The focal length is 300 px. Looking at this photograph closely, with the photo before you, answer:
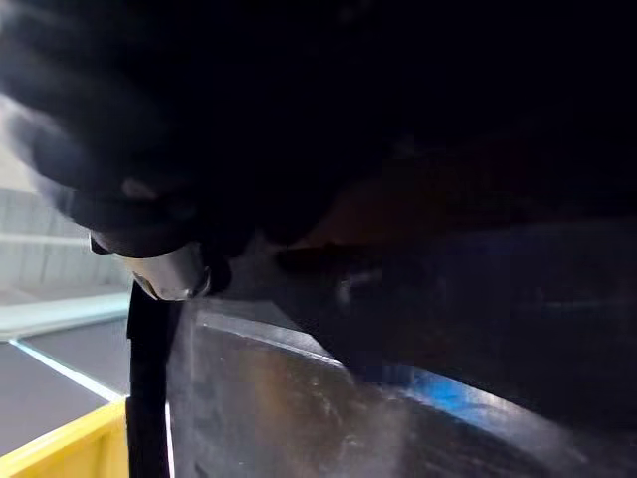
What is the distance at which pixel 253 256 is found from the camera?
92mm

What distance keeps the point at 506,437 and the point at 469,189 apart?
51 mm

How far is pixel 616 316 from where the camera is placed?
0.05 metres

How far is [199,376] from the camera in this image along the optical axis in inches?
4.49

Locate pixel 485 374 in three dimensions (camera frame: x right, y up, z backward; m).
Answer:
(0.036, -0.026, -0.062)

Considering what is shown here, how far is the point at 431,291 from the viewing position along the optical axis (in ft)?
0.22

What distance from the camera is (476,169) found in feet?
0.21

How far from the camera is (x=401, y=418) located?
7.1cm

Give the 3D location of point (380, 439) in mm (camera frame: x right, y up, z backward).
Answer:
(18, -47, -75)

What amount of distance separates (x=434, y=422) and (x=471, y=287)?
3.2 cm

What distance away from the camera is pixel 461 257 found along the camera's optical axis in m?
0.07

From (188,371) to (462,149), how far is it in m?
0.12

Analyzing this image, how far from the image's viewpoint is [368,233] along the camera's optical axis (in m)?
0.08

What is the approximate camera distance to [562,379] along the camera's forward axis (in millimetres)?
56

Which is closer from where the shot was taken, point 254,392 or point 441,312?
point 441,312

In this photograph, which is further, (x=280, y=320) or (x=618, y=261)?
(x=280, y=320)

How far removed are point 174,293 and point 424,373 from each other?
63mm

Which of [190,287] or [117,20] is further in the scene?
[190,287]

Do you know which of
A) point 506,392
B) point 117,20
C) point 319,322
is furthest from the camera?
point 319,322

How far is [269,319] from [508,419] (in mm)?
63

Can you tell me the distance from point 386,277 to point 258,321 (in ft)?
0.15

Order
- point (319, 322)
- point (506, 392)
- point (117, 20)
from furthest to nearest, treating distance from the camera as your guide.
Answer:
point (319, 322) → point (506, 392) → point (117, 20)

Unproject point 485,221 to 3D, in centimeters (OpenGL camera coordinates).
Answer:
(3.7, 0.6, -6.3)
